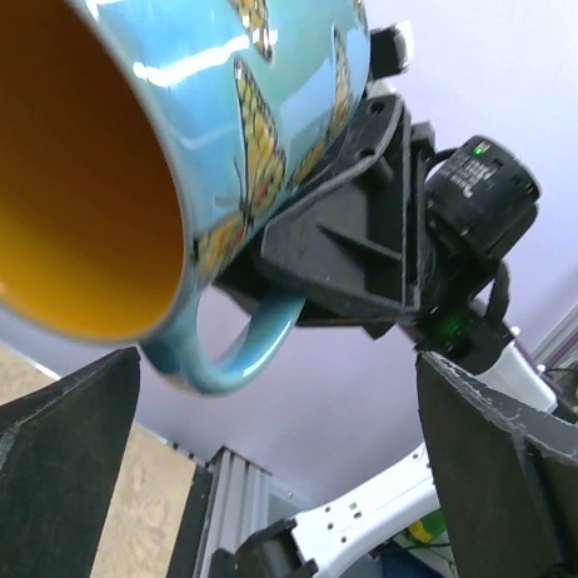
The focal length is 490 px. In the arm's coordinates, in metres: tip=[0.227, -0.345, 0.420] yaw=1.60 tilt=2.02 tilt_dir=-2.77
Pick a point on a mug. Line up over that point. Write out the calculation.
Mug: pixel (101, 133)
Where the gripper would land: (274, 364)
Error right in the image ~ -0.077 m
Error up in the image ~ 0.006 m
Image right, in the arm's axes = (cos(yaw), sin(yaw)) = (cos(1.60), sin(1.60)) = (-0.029, 1.000)
Image up, in the arm's axes = (-sin(yaw), cos(yaw)) = (-1.000, -0.029)
Move = error right * image right + error up * image up = -0.077 * (-0.029, 1.000) + 0.006 * (-1.000, -0.029) = (-0.004, -0.077) m
Goal = tip + move = (0.227, -0.345) + (-0.004, -0.077) = (0.223, -0.422) m
Distance to move = sqrt((-0.004)**2 + (-0.077)**2) = 0.077 m
Lined up to begin with (within 0.02 m)? 0.077 >= 0.02, so no
